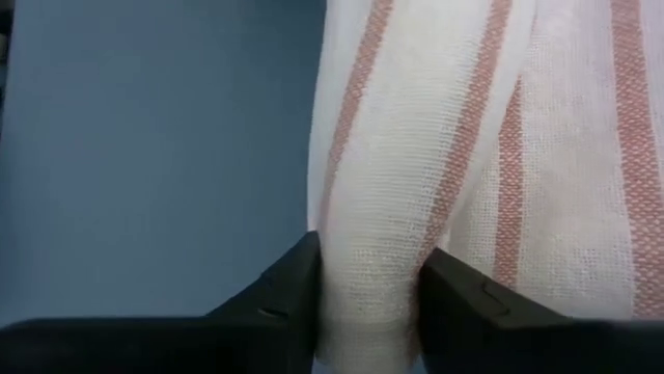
### Scanning this image right to left, as in Arabic, would you reach the roll at x=581, y=156 after or before the centre?
before

### If you had to nudge the roll at x=581, y=156 into the gripper's reach, which direction, left or right, in the camera frame would you nudge it?
left

